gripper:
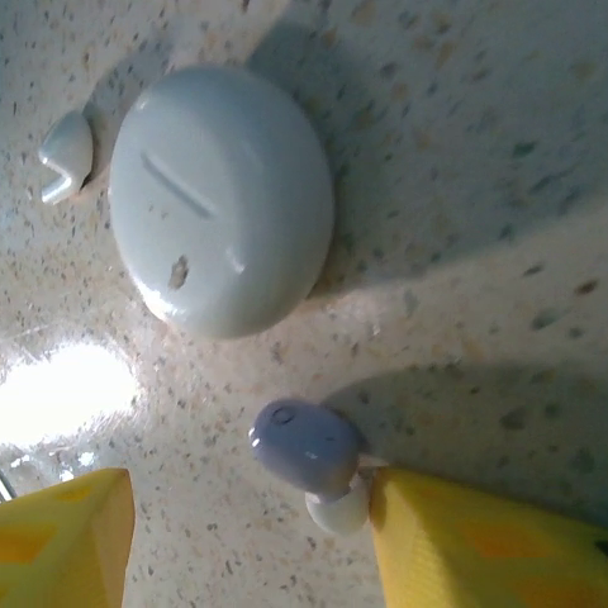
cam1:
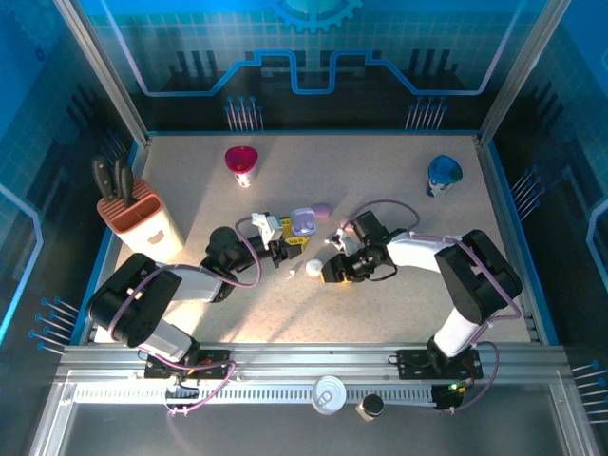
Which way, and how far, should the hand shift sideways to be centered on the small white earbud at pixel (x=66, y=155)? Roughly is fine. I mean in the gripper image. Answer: About 5 centimetres left, I think.
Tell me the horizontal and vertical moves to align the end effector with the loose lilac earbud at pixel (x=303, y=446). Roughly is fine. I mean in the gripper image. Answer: Correction is 1 centimetre right and 1 centimetre up.
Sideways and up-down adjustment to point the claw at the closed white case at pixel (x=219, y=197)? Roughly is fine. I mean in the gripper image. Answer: You'd go 1 centimetre left and 5 centimetres up.
